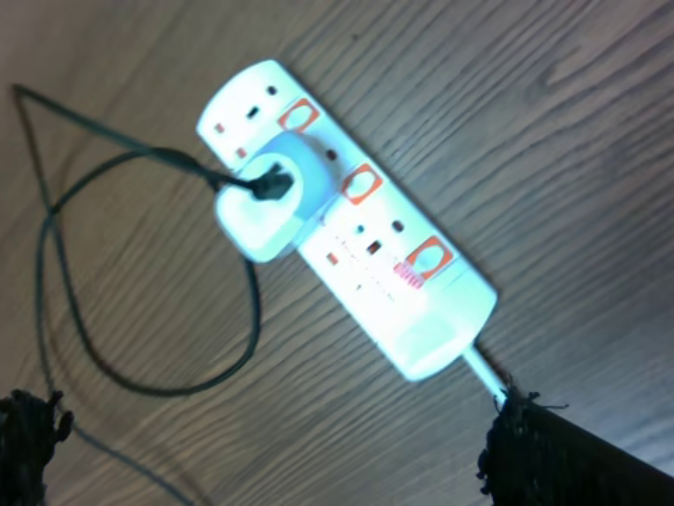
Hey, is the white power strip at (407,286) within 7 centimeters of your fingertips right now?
no
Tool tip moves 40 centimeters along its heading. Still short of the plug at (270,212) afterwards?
no
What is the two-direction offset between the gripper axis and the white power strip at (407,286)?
right by 7.0 centimeters / down by 4.8 centimeters
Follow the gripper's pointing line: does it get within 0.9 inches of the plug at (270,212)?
yes
